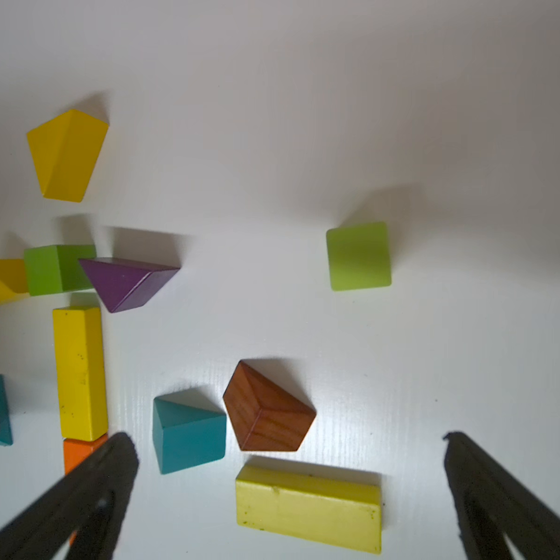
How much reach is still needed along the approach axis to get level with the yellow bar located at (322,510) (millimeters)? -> 47 mm
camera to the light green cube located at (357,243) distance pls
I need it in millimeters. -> 157 mm
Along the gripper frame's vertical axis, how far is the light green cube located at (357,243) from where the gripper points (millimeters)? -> up 31 mm
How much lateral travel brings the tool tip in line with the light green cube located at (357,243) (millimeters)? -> right 35 mm
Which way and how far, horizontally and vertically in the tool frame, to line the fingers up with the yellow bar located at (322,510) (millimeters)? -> right 22 mm / down 115 mm
